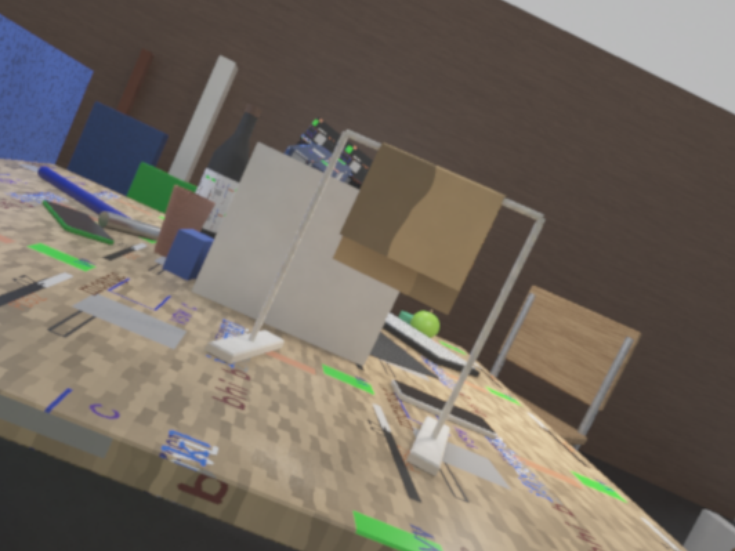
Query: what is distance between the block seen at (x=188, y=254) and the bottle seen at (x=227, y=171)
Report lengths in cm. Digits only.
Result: 37
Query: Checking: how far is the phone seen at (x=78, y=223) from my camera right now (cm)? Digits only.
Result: 90
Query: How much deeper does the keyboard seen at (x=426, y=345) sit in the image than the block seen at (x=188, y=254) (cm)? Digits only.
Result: 34
